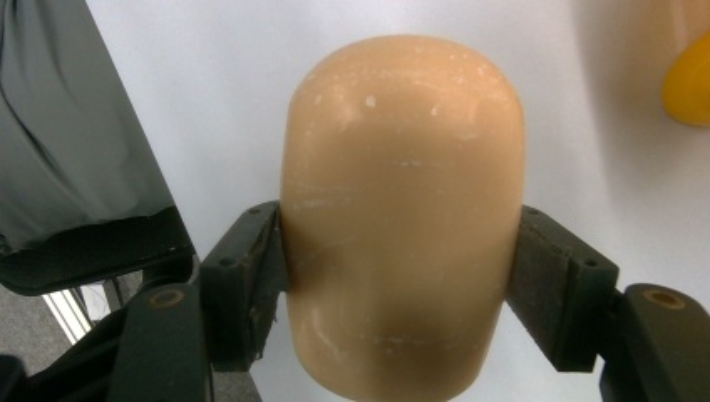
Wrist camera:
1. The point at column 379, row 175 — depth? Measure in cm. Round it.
7 cm
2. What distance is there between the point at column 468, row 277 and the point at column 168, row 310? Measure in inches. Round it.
2 in
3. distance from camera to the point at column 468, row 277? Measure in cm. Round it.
8 cm
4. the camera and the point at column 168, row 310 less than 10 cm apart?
Yes
